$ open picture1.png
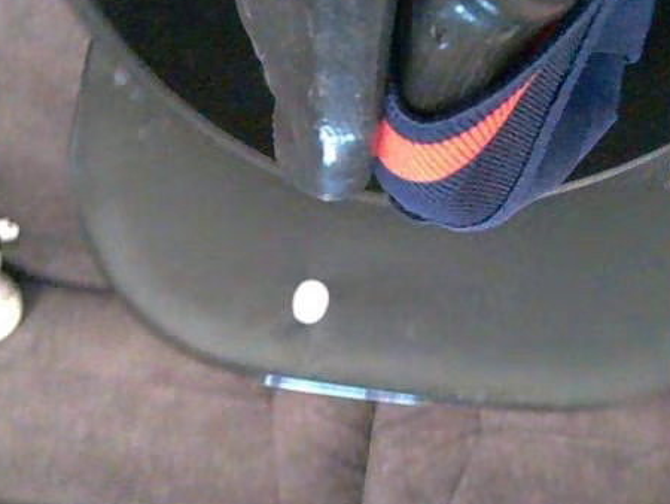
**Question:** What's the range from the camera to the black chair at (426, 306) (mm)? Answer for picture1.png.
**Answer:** around 308 millimetres

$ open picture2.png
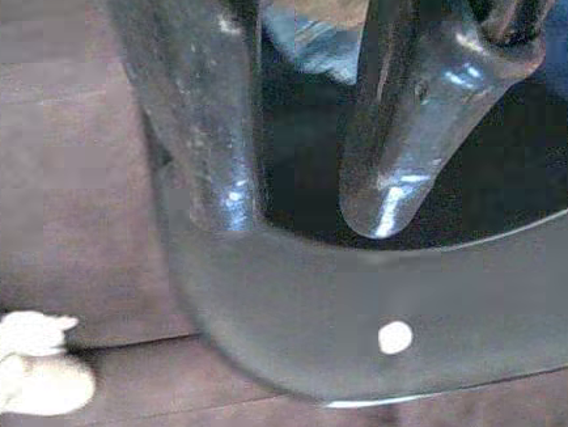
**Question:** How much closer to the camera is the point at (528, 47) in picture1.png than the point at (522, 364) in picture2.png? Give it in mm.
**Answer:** 277 millimetres

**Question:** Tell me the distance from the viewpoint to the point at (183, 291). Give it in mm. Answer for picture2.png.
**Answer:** around 302 millimetres

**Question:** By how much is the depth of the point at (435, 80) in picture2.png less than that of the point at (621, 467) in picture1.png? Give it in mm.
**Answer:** 724 millimetres

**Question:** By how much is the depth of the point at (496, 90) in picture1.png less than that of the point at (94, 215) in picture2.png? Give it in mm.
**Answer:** 533 millimetres

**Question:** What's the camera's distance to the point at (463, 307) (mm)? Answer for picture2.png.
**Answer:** around 316 millimetres

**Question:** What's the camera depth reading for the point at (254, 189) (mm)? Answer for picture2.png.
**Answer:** around 84 millimetres

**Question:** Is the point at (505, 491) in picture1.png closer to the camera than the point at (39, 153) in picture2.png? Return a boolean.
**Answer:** false

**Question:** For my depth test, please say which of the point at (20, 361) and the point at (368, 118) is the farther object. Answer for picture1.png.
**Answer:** the point at (20, 361)

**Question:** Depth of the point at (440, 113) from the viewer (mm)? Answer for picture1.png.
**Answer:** around 65 millimetres

